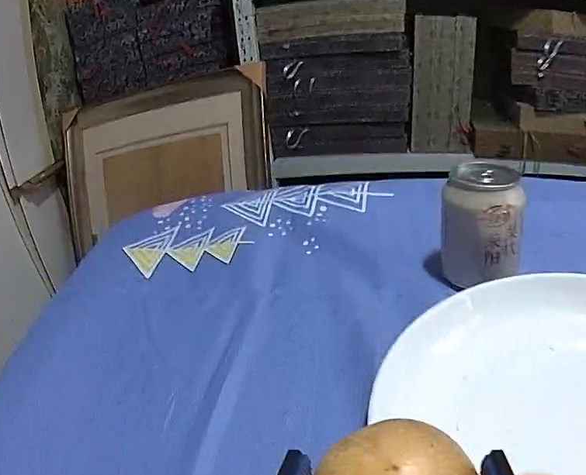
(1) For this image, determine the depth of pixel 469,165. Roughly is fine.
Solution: 14 inches.
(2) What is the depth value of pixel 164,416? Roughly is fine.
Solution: 11 inches.
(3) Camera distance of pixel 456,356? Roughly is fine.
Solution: 11 inches.
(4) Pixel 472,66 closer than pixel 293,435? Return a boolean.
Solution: False
